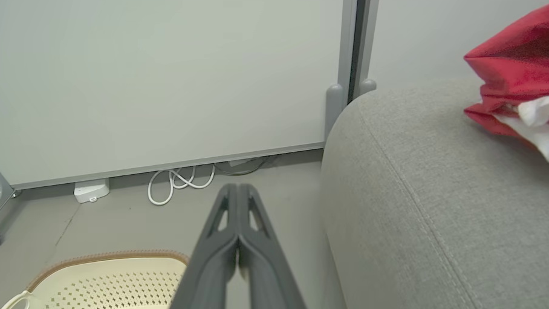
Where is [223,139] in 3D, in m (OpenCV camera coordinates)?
(-0.136, -0.040, 0.776)

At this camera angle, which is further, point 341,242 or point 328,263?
point 328,263

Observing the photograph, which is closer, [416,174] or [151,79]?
[416,174]

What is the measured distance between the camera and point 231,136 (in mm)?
775

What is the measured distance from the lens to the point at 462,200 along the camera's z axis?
26.3 centimetres

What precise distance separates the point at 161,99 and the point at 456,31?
2.233 ft

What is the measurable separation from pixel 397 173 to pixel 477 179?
68 mm

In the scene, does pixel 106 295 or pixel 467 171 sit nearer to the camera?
pixel 467 171

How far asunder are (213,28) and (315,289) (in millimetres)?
564

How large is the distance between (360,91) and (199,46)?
1.292 feet

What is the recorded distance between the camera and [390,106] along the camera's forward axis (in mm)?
413

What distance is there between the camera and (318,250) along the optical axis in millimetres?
640

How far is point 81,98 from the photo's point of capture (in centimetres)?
65.3

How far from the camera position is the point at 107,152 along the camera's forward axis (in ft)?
2.44

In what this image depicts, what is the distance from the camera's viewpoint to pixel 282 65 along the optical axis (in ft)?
2.26

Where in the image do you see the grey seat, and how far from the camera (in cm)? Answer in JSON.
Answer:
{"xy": [436, 216], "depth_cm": 26.3}

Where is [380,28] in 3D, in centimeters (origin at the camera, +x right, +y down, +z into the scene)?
(22.3, -27.0, 67.9)

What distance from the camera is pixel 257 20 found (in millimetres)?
627
